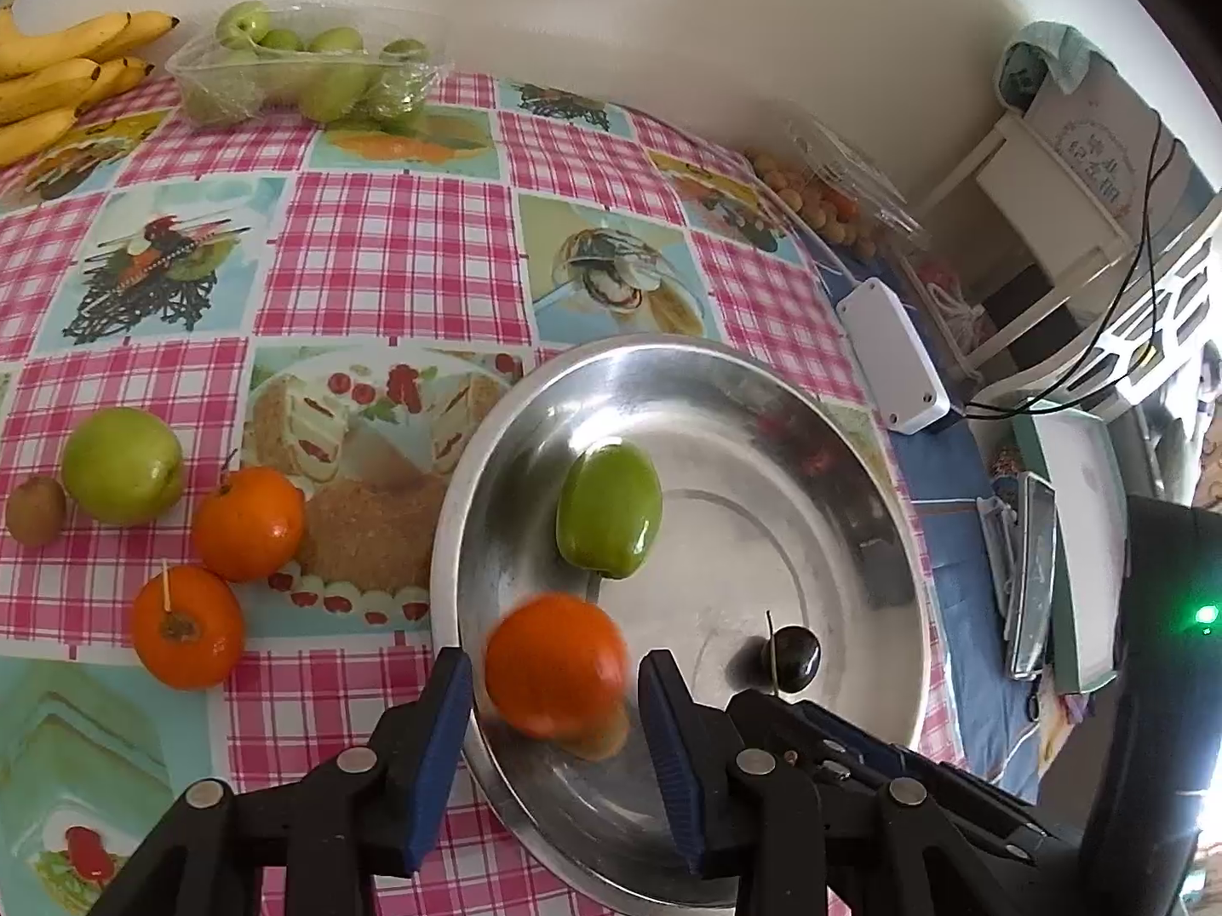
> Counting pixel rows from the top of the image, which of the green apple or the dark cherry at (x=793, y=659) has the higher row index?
the dark cherry
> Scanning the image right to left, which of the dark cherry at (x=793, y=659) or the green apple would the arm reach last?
the green apple
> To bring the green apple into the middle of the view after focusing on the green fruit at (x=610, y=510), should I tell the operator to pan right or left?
left
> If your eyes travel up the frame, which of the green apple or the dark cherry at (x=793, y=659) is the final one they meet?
the green apple
